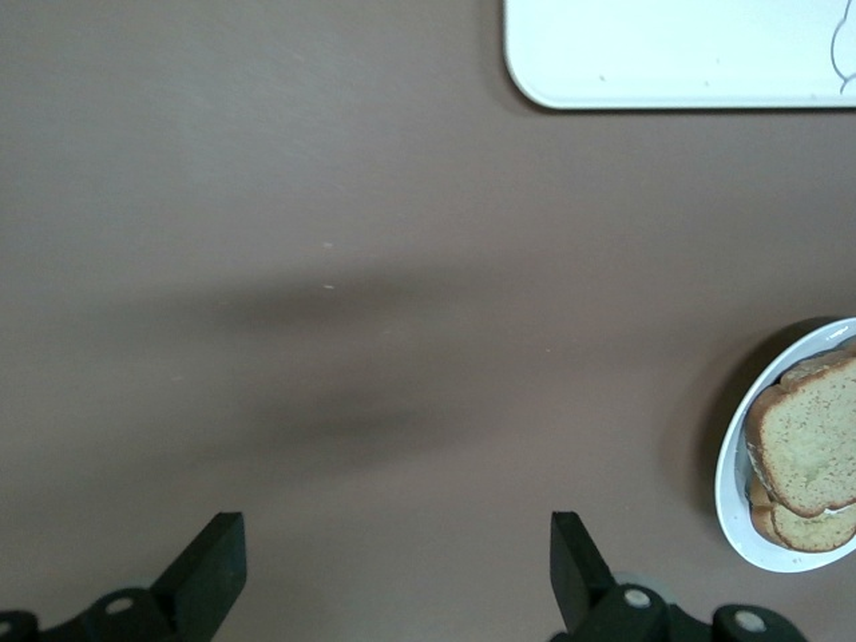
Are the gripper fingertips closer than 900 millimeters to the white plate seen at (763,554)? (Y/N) Y.
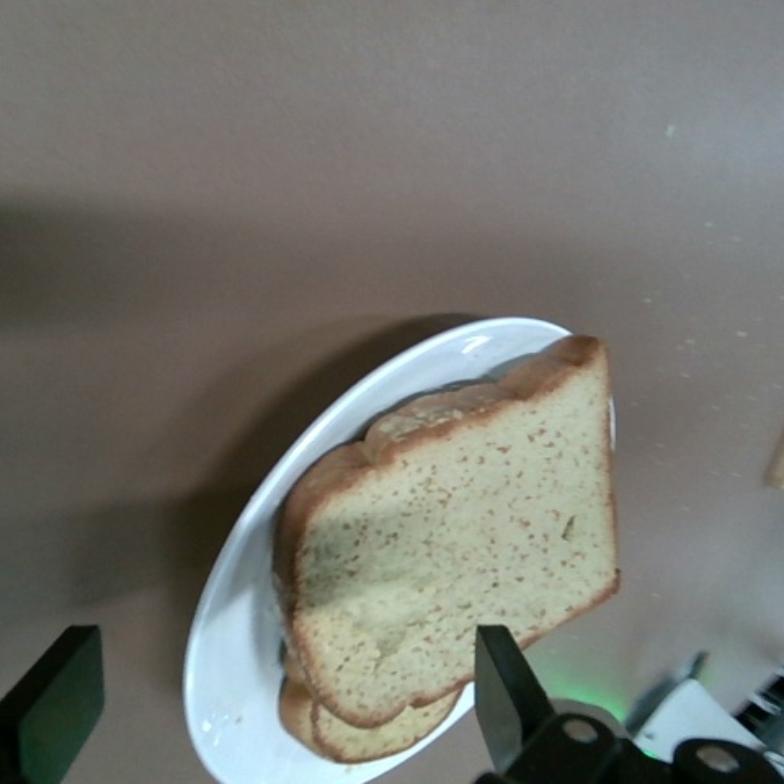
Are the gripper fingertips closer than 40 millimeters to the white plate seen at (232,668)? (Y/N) N.
